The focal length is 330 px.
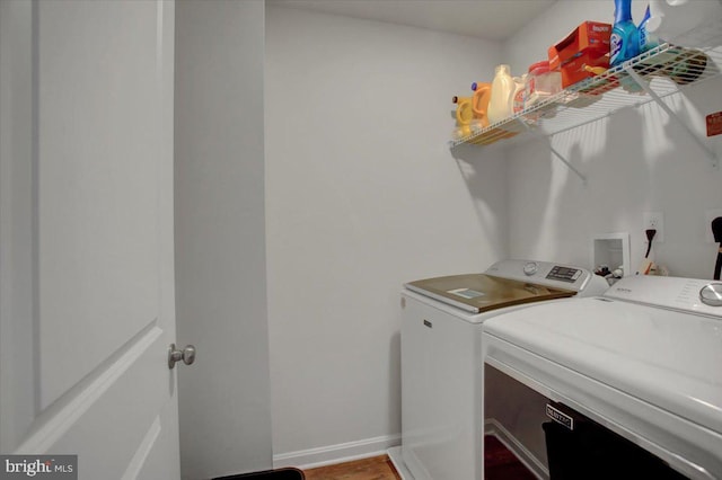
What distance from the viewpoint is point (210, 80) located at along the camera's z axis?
4.31 feet

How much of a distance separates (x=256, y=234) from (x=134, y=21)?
0.83m

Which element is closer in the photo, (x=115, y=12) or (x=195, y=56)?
(x=115, y=12)

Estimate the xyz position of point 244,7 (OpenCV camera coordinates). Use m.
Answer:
(-0.46, -0.92, 1.33)

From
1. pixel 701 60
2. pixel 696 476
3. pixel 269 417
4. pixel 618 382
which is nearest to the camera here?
pixel 696 476

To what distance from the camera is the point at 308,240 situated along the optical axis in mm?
1926

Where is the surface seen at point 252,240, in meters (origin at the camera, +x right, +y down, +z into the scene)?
(-0.45, 0.00, 1.38)

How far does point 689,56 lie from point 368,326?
1758mm

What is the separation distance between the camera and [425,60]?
2104 millimetres

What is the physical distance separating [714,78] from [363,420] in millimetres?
2199

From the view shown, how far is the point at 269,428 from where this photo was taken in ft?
4.66

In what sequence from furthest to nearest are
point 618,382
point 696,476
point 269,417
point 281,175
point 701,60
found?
point 281,175 > point 269,417 > point 701,60 > point 618,382 > point 696,476

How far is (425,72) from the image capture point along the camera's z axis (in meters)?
2.11

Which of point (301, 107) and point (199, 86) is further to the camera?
point (301, 107)

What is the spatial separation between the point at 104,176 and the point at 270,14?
1.74 meters

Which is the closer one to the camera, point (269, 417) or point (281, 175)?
point (269, 417)

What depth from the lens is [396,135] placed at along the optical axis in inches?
81.2

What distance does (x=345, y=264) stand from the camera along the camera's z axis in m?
1.99

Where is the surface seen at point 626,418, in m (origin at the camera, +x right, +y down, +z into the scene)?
(0.54, 0.36, 0.68)

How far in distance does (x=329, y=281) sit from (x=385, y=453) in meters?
1.08

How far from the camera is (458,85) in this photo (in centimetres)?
216

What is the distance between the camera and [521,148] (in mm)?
2115

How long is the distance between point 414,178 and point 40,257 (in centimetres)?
189
